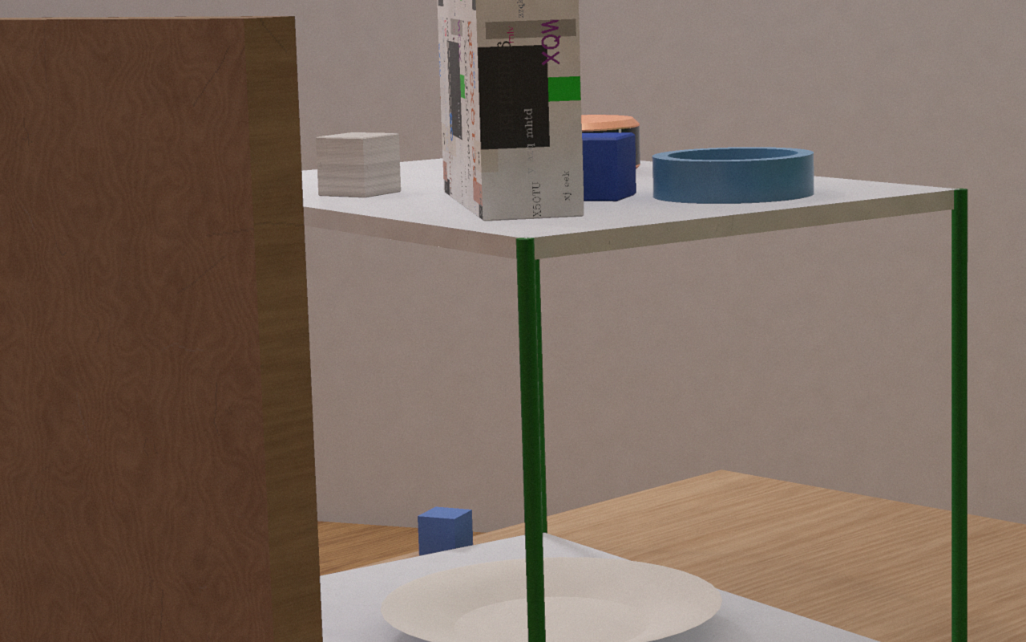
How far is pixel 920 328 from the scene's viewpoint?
13.384 feet

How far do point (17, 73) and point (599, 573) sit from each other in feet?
2.765

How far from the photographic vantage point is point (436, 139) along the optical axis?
4.369 meters

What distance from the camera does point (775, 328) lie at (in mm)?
4179

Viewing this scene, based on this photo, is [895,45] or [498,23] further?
[895,45]

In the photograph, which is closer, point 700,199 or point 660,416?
point 700,199

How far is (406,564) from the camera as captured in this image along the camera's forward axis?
1650 mm

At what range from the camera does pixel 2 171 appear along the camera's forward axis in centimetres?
80.6

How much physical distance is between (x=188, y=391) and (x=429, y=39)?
3.643 m

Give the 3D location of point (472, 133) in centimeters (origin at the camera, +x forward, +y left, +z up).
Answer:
(126.2, 2.2, 10.3)

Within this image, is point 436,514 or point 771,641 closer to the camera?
point 771,641

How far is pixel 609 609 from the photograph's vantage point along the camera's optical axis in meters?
1.507

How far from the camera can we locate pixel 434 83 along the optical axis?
4.353m

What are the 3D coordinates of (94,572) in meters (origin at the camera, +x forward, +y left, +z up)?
(0.797, 0.146, -0.088)

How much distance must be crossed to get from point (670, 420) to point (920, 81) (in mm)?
785

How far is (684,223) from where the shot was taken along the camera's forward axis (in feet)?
3.996

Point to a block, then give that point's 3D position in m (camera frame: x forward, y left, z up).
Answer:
(358,164), at (1.383, 0.093, 0.094)

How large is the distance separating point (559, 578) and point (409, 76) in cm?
289.1
